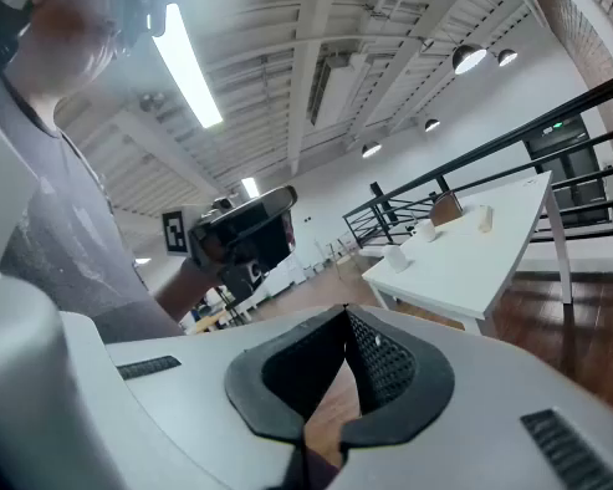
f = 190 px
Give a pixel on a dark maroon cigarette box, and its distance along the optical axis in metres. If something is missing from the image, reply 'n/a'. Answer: n/a
the spot at [295, 172] vs the white cup at pixel [396, 259], which is further away
If something is missing from the image, reply 'n/a'. Answer: It's the spot at [295, 172].
